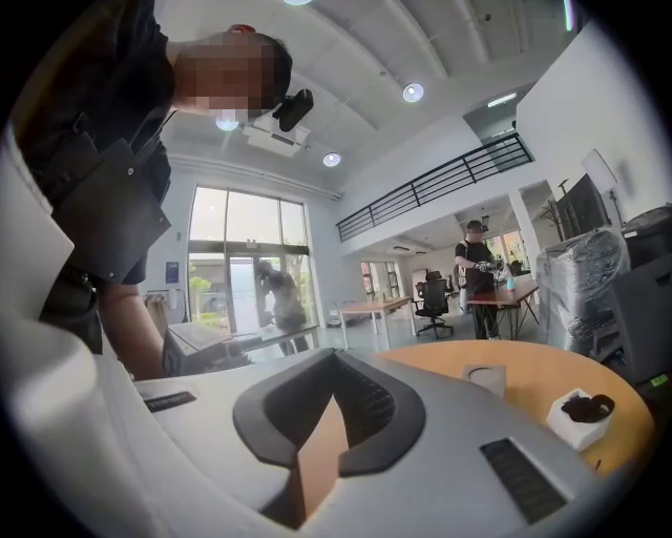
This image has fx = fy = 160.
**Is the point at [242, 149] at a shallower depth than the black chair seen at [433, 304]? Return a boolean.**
False

